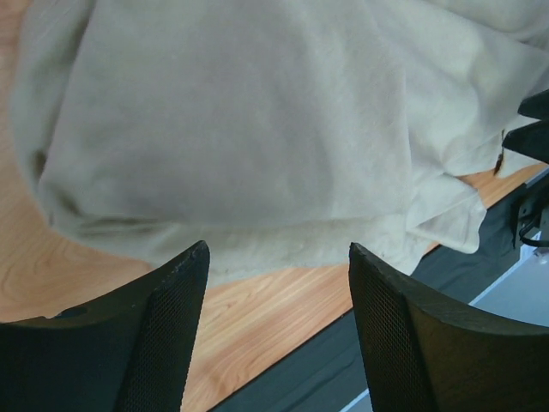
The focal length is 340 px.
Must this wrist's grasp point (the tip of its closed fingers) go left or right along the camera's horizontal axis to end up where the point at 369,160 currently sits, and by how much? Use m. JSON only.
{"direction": "right", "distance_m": 0.044}

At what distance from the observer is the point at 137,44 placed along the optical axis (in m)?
0.13

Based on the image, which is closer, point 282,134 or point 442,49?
point 282,134

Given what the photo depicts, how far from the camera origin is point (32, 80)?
0.13 meters

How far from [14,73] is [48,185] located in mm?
47

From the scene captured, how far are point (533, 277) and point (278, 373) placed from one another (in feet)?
1.35

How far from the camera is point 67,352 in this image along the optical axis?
51 millimetres

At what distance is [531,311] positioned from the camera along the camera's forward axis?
1.684ft

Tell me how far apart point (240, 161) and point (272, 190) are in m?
0.02

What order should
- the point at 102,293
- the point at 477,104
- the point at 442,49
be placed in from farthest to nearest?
1. the point at 477,104
2. the point at 442,49
3. the point at 102,293

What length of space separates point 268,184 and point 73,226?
8.6cm

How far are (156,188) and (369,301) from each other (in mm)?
98

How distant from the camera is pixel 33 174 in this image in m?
0.14

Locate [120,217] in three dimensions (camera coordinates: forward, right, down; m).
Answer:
(0.150, -0.072, 0.004)

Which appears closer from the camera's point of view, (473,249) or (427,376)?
(427,376)

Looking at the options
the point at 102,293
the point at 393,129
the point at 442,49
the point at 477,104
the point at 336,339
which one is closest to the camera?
the point at 393,129

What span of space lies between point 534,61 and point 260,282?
10.26 inches

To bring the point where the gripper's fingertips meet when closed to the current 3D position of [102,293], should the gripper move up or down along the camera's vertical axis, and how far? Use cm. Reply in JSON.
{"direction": "down", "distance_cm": 2.6}

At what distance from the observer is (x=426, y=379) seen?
0.233 feet

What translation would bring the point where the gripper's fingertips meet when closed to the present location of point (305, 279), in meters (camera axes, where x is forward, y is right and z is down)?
(0.106, 0.020, 0.033)

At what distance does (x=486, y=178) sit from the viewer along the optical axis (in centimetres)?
32.9

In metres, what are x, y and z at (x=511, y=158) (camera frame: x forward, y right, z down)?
(0.318, 0.222, -0.048)

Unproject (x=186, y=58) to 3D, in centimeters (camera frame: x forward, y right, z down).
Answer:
(13.5, -3.8, -6.1)

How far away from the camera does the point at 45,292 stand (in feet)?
0.55

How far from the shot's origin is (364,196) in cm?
16.7

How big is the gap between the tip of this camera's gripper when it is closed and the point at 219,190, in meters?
0.04

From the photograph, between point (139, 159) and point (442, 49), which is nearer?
point (139, 159)
